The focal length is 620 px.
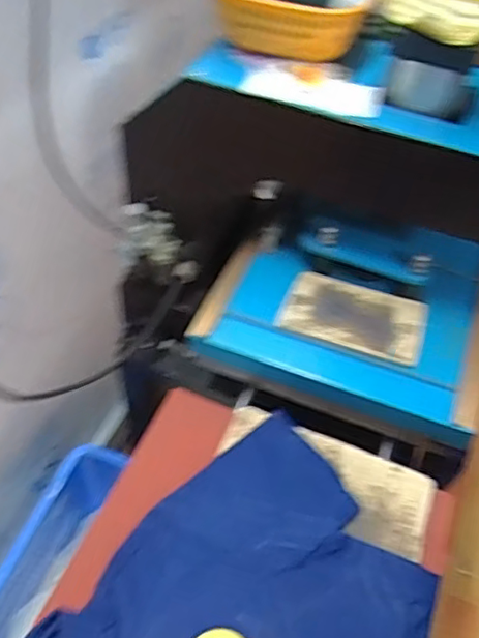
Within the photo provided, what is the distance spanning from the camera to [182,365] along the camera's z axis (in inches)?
43.69

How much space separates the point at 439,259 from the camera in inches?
35.47

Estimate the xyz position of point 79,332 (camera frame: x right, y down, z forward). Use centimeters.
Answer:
(-27.9, 2.3, 110.3)

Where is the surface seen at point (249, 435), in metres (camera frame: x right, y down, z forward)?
(0.015, 0.153, 0.832)

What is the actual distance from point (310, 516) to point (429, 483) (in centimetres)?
16.1

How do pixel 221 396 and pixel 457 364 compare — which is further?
pixel 221 396

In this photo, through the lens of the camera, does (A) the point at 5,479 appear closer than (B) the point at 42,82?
No

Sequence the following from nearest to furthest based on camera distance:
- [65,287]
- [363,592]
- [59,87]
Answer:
1. [363,592]
2. [59,87]
3. [65,287]

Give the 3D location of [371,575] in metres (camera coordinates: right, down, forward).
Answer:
(0.153, 0.293, 0.722)

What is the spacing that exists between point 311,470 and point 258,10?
0.591m

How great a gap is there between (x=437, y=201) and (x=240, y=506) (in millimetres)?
458

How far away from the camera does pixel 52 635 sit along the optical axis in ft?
2.166

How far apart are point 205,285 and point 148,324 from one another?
140 millimetres

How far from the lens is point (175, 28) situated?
106.2 centimetres

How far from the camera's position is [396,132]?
73.8 cm

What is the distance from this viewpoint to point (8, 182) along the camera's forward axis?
886 millimetres

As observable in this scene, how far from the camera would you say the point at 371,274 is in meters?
0.925

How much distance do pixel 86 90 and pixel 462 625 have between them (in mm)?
1361

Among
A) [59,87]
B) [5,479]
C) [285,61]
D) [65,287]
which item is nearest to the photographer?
[285,61]

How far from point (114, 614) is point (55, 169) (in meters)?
0.638

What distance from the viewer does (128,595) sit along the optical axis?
0.689 meters

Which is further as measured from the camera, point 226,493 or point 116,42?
point 116,42

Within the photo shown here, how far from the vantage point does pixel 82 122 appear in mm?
1023
